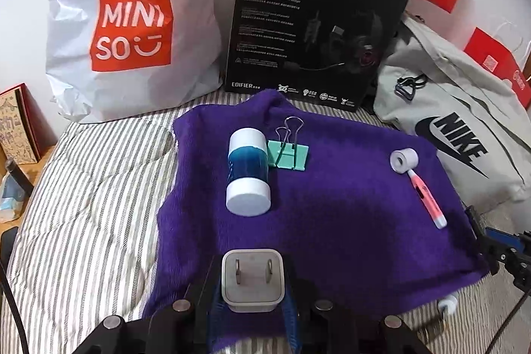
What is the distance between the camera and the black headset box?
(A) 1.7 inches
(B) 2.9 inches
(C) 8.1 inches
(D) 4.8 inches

C

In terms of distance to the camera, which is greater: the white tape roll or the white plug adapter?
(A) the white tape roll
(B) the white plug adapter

A

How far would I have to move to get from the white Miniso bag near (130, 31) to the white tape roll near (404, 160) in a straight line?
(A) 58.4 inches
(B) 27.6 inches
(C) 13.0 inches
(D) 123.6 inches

C

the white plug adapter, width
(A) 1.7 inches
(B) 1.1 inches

B

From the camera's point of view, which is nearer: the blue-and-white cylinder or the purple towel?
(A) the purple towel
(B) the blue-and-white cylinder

B

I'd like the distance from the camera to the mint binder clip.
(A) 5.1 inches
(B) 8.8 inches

B

